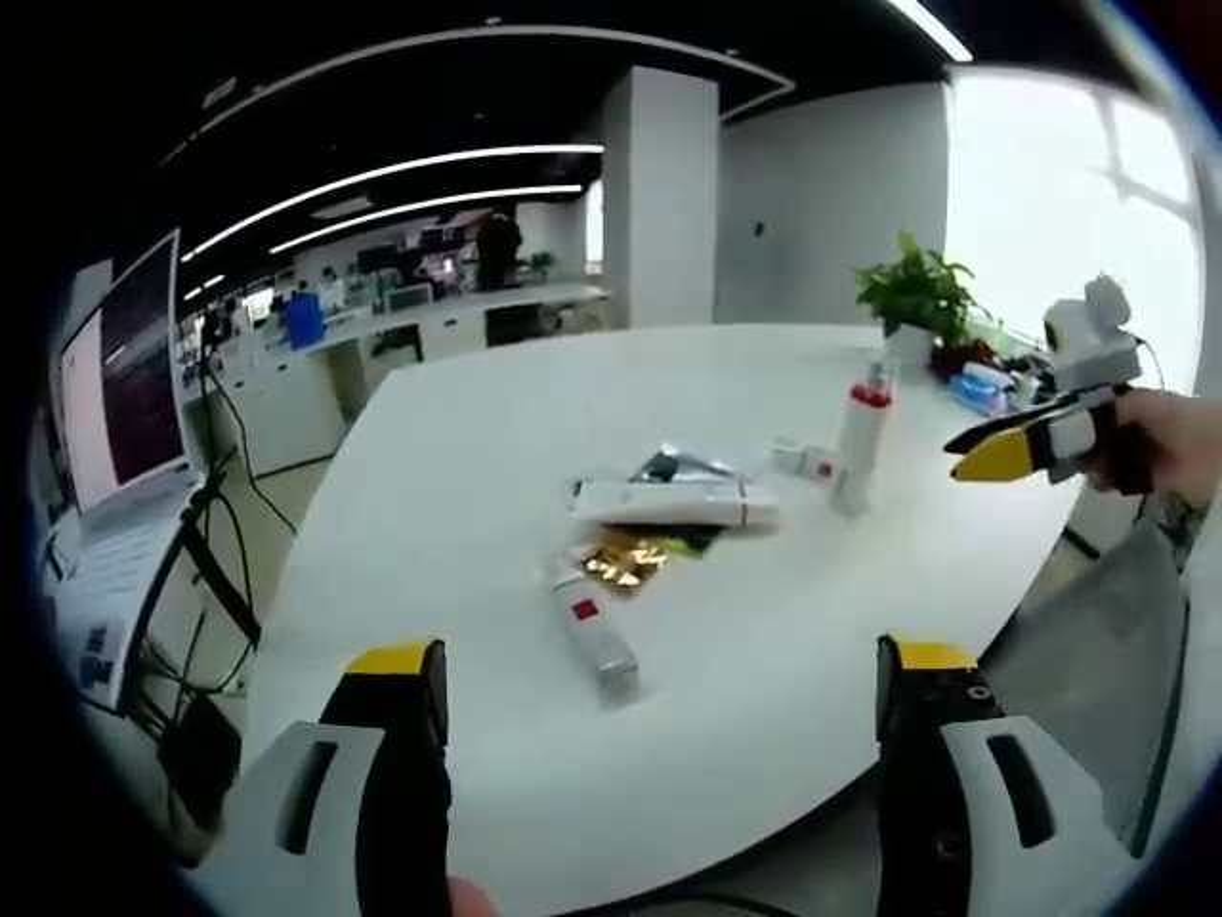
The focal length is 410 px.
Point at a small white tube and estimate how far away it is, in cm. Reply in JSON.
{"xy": [732, 505], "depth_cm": 36.1}
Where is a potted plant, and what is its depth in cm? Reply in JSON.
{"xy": [919, 297], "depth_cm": 77.9}
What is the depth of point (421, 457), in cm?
49.7
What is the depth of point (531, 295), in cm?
246.7
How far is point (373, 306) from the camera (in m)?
3.776
